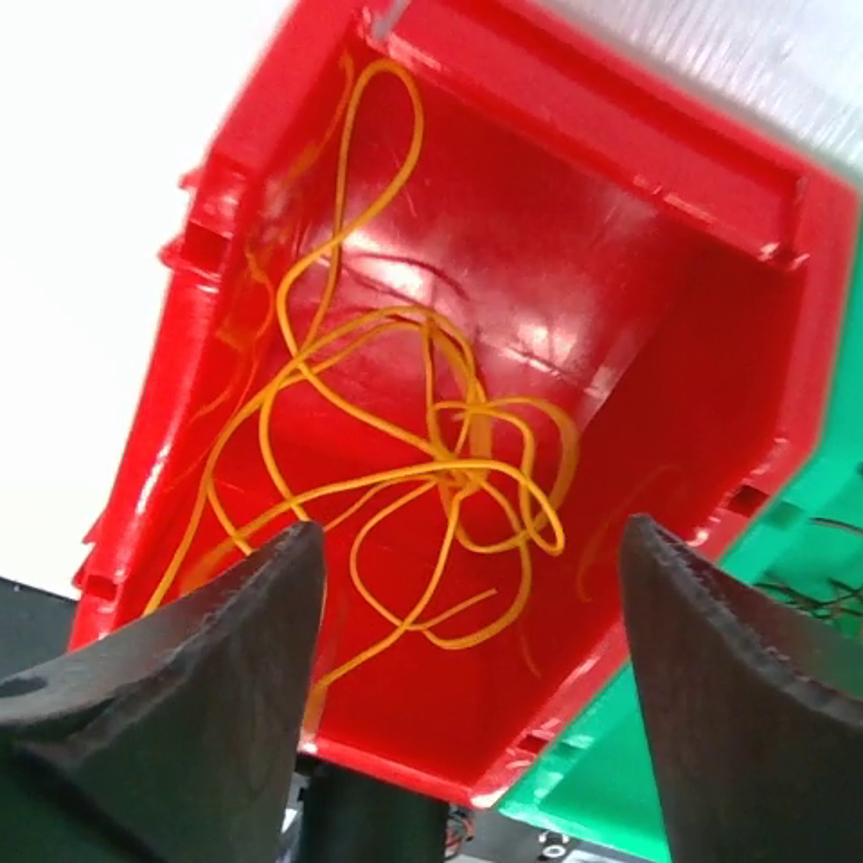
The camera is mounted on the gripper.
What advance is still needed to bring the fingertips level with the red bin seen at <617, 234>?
The red bin seen at <617, 234>: 8.8 centimetres.

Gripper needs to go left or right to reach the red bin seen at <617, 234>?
Right, no doubt.

